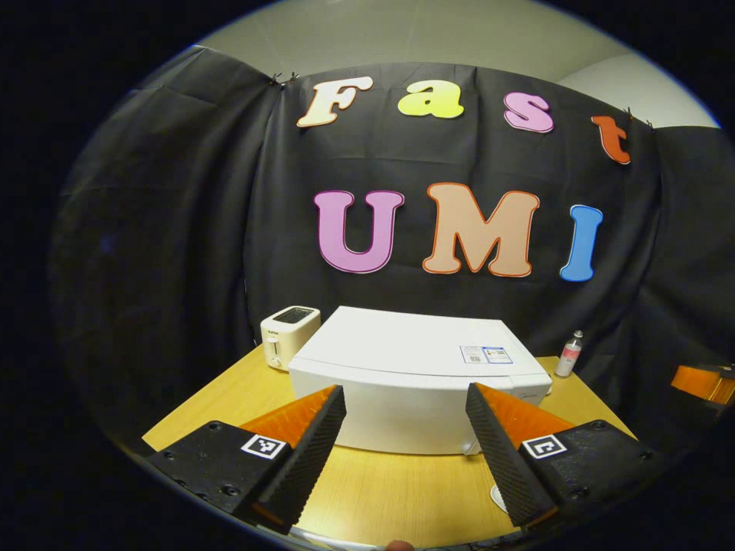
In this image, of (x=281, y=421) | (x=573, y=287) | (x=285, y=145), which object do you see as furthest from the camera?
(x=285, y=145)

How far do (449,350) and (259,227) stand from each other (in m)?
0.821

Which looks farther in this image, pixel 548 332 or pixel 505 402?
pixel 548 332

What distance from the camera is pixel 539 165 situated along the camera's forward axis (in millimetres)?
569

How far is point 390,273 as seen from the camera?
2.510 feet

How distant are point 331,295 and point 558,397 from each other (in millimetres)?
813

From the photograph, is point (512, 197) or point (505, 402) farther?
point (512, 197)

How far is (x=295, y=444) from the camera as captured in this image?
0.077m

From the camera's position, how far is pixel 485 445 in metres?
0.081

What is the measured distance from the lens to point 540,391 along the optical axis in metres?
0.244

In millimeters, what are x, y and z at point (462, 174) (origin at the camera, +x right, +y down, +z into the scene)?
(274, -354, 644)

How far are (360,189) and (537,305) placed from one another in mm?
723

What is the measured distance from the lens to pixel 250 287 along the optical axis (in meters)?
0.908

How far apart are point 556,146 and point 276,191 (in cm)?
102.2

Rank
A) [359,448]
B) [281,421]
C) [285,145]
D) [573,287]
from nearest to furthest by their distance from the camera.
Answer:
[281,421] < [359,448] < [573,287] < [285,145]

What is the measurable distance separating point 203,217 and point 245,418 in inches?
28.16

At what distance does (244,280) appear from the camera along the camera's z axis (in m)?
0.920

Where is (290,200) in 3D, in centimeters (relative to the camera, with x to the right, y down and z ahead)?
(-29.1, -31.2, 83.6)

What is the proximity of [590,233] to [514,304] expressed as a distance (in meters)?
0.394

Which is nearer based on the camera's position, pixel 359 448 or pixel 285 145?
pixel 359 448

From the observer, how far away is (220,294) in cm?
82.2

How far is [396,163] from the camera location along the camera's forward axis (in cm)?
69.7

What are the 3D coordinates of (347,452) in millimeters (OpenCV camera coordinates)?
(-56, 380, 352)
